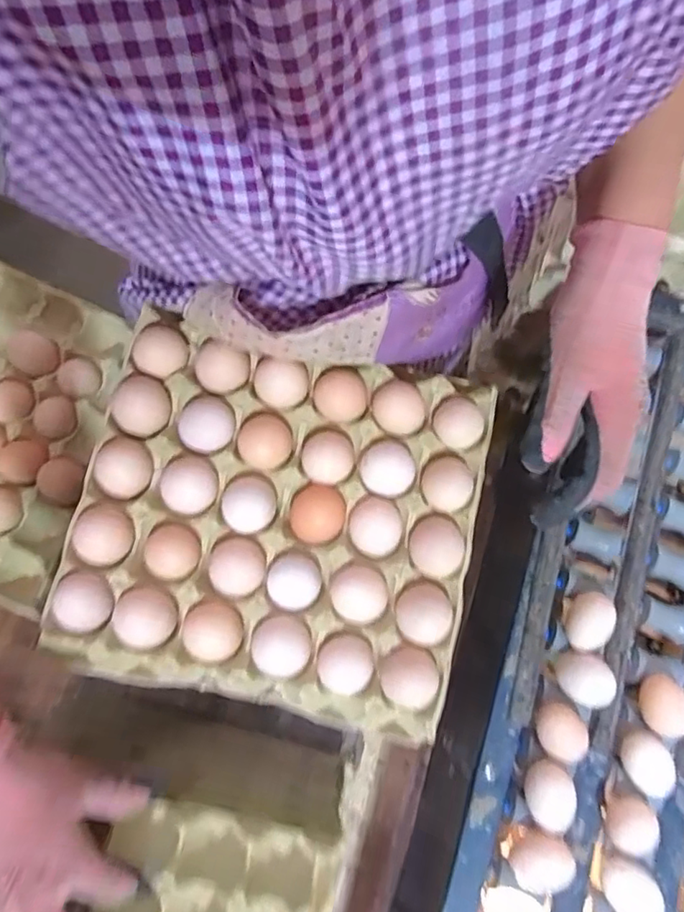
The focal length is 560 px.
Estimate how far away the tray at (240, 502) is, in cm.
43.1
